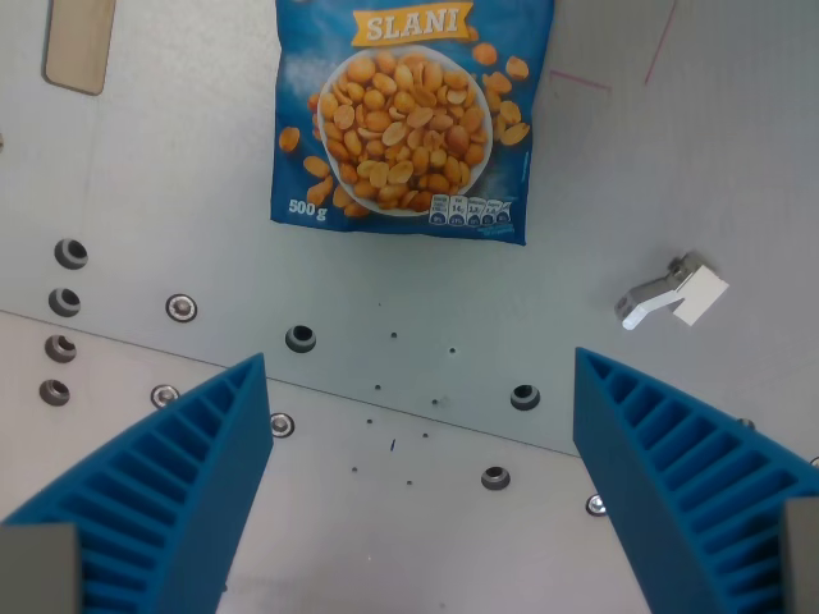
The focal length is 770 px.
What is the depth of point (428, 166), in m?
0.399
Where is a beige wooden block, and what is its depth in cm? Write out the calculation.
Location: (78, 45)
Opposite edges: (46, 39), (107, 48)
Apparent size = √((107 - 46)² + (48 - 39)²) = 62 px
Actual size ≈ 3.1 cm
Depth = focal length × actual size / apparent size = 770 × 3.1 / 62 = 38.5 cm
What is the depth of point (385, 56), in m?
0.369
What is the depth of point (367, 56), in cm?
37.1
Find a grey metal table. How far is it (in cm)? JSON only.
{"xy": [421, 424], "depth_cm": 48.5}
